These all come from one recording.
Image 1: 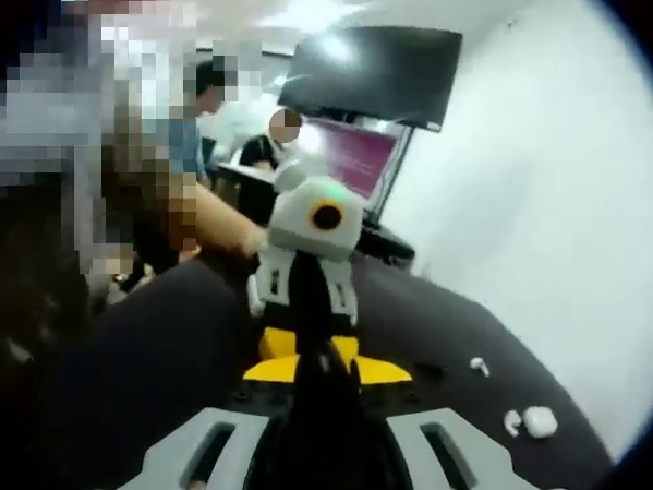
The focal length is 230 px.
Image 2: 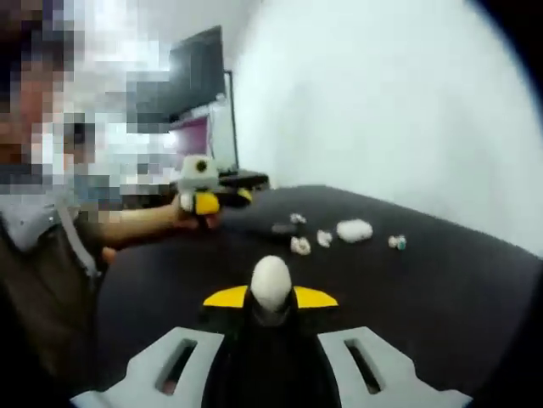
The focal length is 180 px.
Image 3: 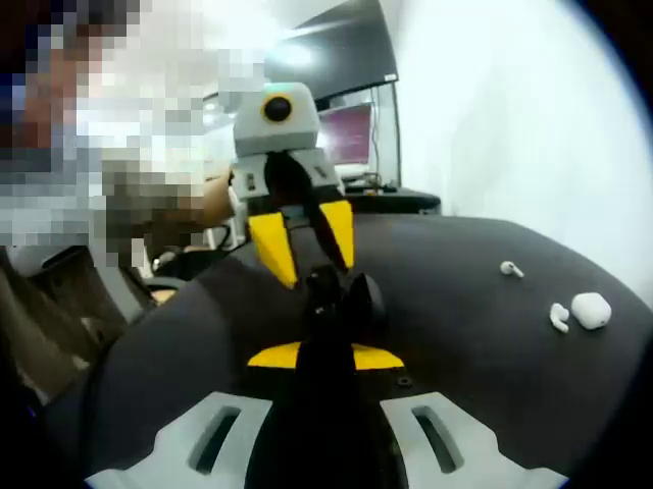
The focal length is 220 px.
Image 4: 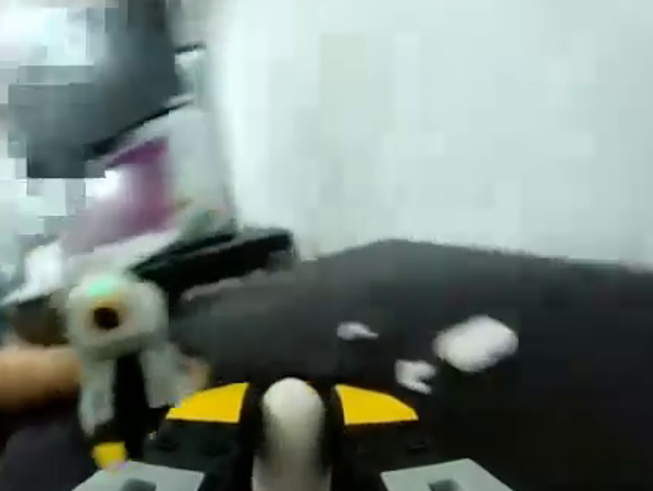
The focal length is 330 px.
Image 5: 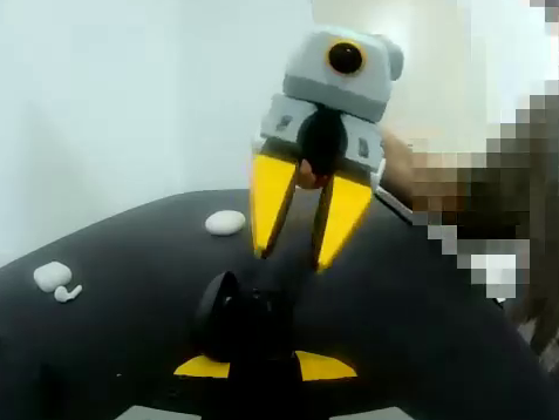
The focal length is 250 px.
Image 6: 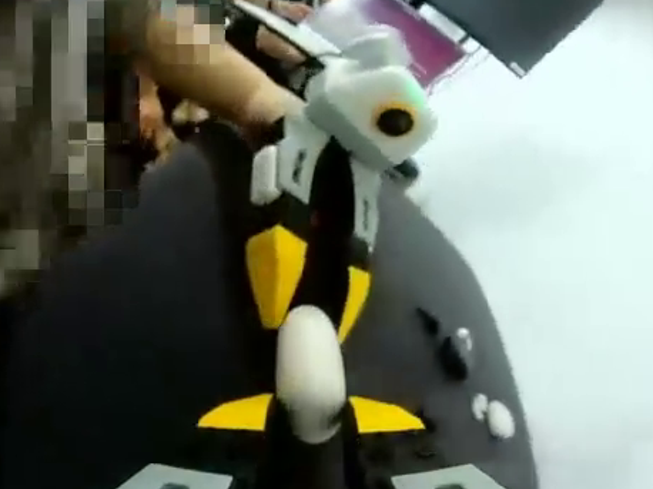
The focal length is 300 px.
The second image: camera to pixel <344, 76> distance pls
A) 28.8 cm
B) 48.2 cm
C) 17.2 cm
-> B
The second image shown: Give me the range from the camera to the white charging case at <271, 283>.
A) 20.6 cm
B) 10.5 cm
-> B
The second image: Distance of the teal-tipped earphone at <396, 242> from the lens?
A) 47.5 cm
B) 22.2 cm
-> B
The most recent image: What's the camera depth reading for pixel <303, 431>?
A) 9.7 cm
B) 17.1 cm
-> A
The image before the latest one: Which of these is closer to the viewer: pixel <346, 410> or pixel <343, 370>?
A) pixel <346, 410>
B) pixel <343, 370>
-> A
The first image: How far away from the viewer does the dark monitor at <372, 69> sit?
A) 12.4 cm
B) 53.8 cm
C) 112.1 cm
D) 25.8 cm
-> B
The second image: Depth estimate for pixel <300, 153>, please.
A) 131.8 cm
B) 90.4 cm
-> B
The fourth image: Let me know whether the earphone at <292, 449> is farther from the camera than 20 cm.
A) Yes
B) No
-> B
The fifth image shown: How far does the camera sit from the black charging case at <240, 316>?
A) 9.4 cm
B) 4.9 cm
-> A
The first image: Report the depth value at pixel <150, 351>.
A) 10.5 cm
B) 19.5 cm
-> A
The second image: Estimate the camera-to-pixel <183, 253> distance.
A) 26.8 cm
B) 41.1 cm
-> A
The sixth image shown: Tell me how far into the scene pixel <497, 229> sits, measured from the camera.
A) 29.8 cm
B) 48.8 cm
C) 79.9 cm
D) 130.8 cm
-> C
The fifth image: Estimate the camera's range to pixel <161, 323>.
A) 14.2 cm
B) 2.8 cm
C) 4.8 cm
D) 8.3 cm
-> A
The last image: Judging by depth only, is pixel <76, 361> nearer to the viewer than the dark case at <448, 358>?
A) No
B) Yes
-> B
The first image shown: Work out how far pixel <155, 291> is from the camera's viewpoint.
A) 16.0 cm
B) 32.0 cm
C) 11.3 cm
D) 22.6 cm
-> A
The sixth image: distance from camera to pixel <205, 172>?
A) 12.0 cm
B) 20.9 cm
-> B
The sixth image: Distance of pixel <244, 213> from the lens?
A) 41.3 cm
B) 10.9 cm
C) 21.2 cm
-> C
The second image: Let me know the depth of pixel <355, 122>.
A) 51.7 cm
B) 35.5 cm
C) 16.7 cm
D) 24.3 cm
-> A
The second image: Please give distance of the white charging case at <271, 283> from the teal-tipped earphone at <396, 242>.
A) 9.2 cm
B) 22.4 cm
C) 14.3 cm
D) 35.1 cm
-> B
